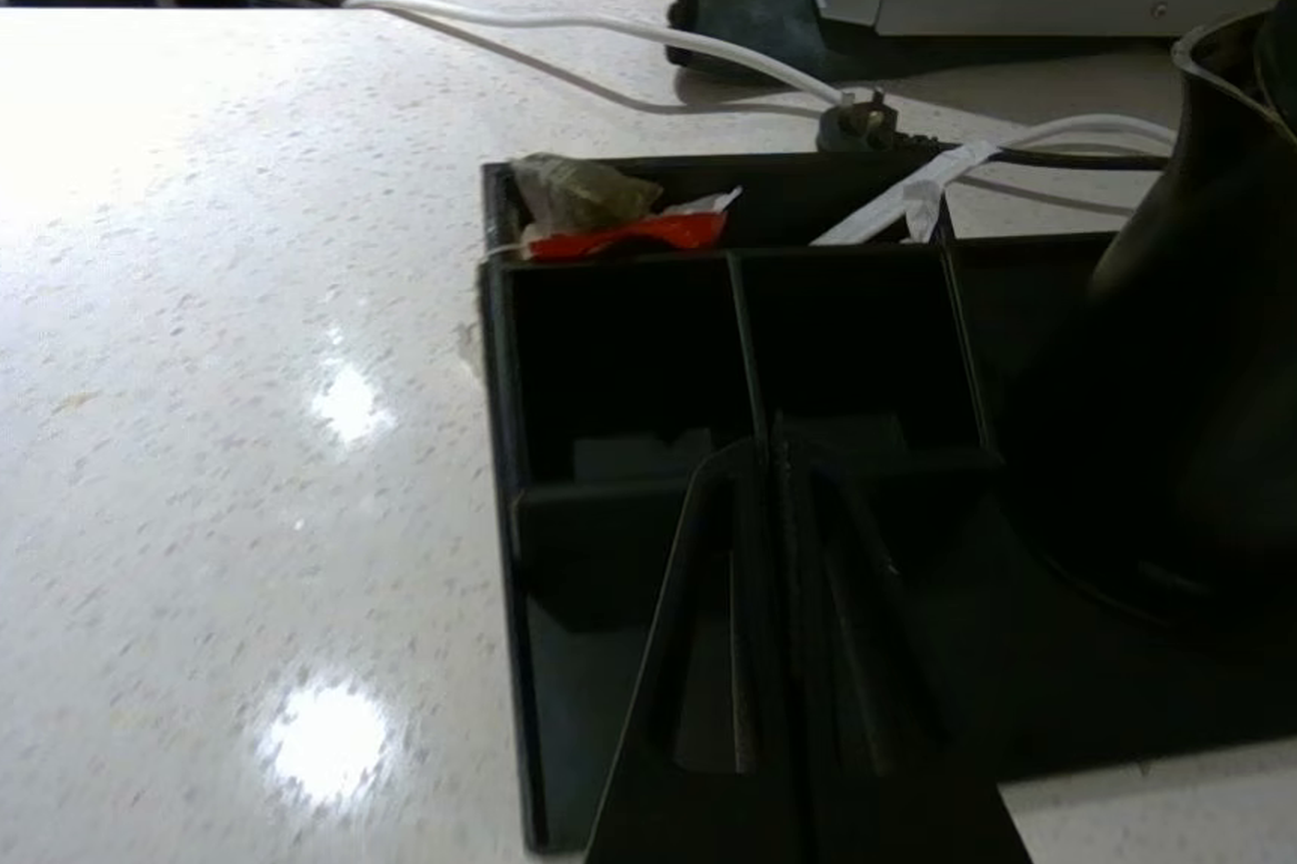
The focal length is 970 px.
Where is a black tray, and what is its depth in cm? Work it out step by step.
Pixel: (663, 355)
Opposite edges: (935, 240), (1019, 777)
Apparent size = sqrt((1019 - 935)**2 + (777 - 240)**2) = 544 px
Physical size ~ 18.5 cm
Distance = focal length * physical size / apparent size = 970 * 18.5 / 544 = 33.0 cm
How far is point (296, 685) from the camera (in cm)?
31.7
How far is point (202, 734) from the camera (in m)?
0.307
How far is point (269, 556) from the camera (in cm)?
33.7
